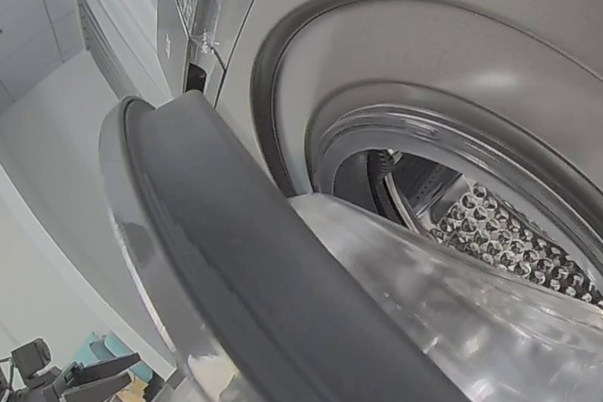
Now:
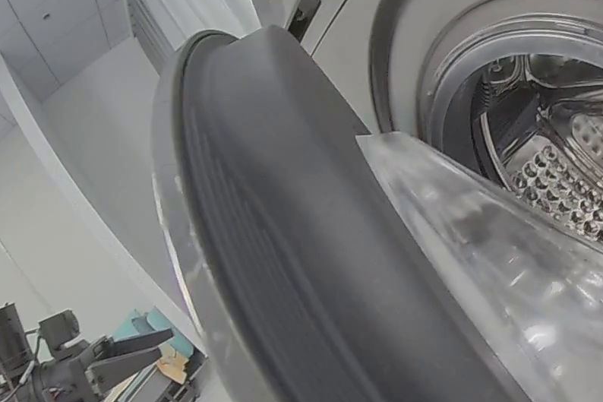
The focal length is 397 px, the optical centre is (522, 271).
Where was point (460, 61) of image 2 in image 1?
[334, 146]
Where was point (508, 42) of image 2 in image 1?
[371, 134]
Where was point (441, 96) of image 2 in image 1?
[325, 174]
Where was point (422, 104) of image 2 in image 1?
[312, 177]
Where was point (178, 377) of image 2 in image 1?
out of view
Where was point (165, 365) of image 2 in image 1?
[126, 392]
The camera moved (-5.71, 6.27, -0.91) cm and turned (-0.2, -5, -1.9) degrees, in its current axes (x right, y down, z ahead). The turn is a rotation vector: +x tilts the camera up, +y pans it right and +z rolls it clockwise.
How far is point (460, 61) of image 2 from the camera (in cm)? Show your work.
Same point in image 1: (334, 146)
Lens distortion: too large to triangulate
Estimated depth ≈ 26.8 cm
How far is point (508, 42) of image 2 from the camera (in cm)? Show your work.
Same point in image 1: (371, 134)
Lens distortion: too large to triangulate
Estimated depth ≈ 23.2 cm
